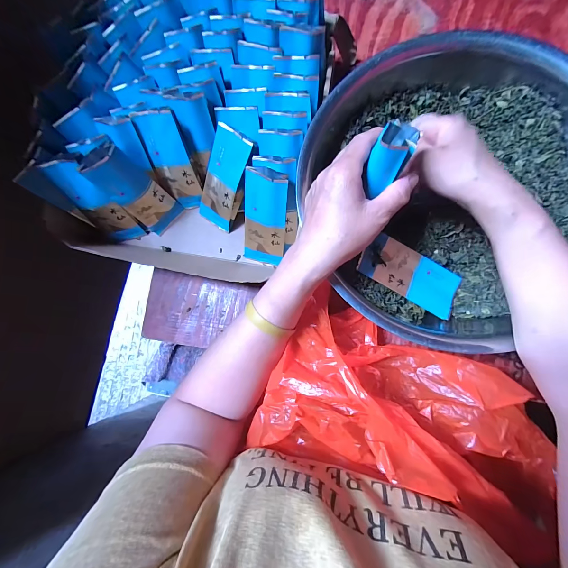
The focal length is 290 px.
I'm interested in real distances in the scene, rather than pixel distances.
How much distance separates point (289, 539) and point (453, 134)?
355 mm

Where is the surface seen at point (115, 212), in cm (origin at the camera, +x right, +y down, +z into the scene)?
(-22.0, -9.4, 37.9)

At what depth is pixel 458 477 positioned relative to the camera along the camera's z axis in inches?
10.44

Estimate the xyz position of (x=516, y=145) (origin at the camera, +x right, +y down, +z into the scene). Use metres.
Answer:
(0.263, -0.157, 0.328)

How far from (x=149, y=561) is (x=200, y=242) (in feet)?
1.114

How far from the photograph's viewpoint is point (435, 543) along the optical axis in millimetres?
203

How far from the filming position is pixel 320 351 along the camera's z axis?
29.5cm

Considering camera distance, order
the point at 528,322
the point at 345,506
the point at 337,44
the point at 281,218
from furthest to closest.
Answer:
the point at 337,44 → the point at 281,218 → the point at 528,322 → the point at 345,506

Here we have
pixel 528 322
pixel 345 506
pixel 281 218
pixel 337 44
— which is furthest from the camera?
pixel 337 44

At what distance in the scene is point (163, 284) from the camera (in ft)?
1.359

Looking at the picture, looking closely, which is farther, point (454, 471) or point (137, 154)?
point (137, 154)

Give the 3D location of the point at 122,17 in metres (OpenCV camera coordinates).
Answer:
(-0.196, -0.323, 0.351)

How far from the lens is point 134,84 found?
1.138ft

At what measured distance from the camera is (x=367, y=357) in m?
0.308

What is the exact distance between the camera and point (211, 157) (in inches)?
14.65

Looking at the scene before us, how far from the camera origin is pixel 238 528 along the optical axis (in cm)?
19.2

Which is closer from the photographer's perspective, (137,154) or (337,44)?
(137,154)

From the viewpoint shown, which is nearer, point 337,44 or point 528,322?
point 528,322

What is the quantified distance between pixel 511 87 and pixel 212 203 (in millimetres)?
384

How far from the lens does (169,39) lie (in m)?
0.346

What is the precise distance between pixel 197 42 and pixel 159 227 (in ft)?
0.765

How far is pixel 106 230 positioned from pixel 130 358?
2.521ft

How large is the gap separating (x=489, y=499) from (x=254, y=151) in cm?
41.8
